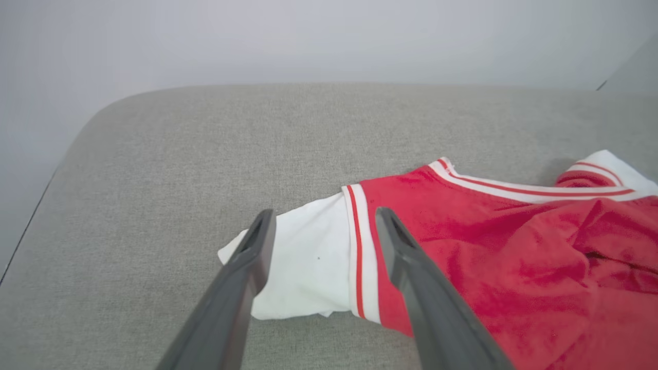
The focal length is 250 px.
Using depth, how far is the garment at (488, 247) from the spot at (311, 232)? Reply in plain English.
Answer:
In the real scene, the garment at (488, 247) and the spot at (311, 232) are separated by 5.4 in, point to point.
which of the garment at (488, 247) and the spot at (552, 312) does the camera see from farther away
Reply in plain English.
Answer:
In this photo, of the garment at (488, 247) and the spot at (552, 312), the more distant one is the garment at (488, 247).
how much behind the spot at (535, 276) is the spot at (425, 184)
Reply in plain English.
Answer:
Compared with the spot at (535, 276), the spot at (425, 184) is farther from the lens by 2.8 in.
Compared with the spot at (311, 232), is the spot at (424, 72) closer to the camera? (Y/N)
Answer:
N
what depth is the spot at (603, 121) at
Reply in plain English.
Answer:
From the lens, the spot at (603, 121) is about 13.2 in away.
Less than 3 in from the camera: is that where the spot at (292, 330) is? (Y/N)
Answer:
N
Work out how far the spot at (424, 72) is from the spot at (425, 184). Reply in plain English.
Answer:
The distance of the spot at (424, 72) from the spot at (425, 184) is about 13.8 in.
